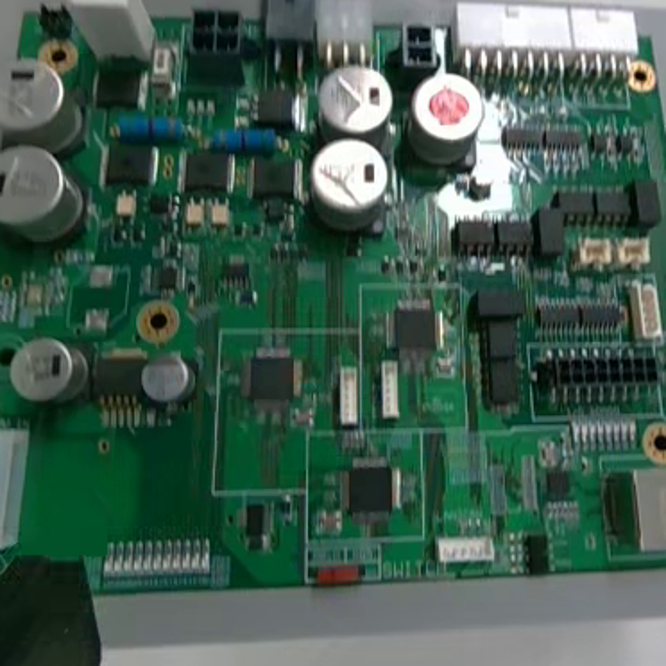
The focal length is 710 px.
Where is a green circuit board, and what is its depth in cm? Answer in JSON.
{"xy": [435, 380], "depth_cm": 16.5}
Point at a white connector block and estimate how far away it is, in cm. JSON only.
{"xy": [108, 11], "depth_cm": 15.9}
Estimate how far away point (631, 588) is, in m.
0.157
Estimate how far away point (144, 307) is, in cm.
16.0
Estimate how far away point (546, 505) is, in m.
0.160
